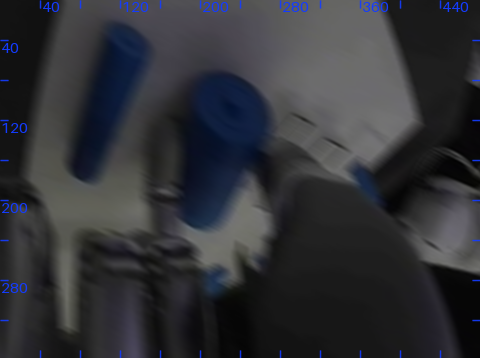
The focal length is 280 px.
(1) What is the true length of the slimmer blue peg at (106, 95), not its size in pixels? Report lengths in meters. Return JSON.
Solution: {"result_m": 0.049}
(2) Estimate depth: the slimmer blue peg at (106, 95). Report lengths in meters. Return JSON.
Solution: {"result_m": 0.077}
